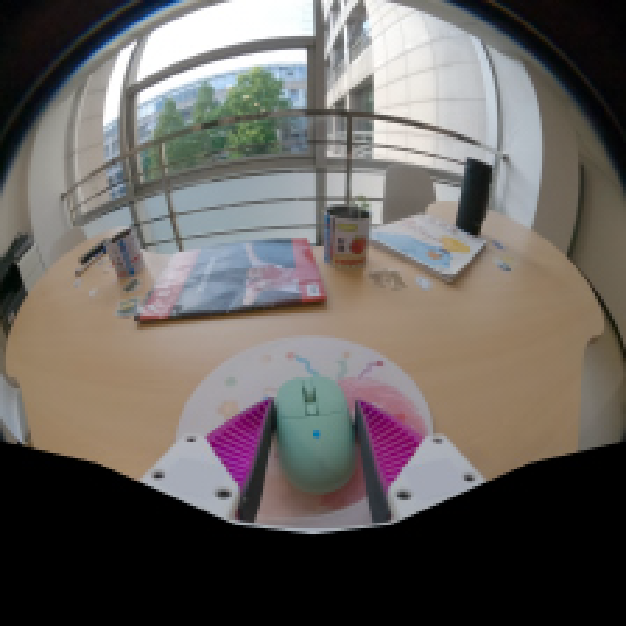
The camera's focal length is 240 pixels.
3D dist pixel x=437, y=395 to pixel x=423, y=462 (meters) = 0.15
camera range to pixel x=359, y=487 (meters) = 0.14
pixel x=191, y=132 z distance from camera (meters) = 1.15
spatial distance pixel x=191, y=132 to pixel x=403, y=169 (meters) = 1.39
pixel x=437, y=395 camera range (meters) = 0.21
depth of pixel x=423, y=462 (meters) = 0.08
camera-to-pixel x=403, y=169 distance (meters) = 1.10
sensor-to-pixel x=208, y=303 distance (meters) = 0.31
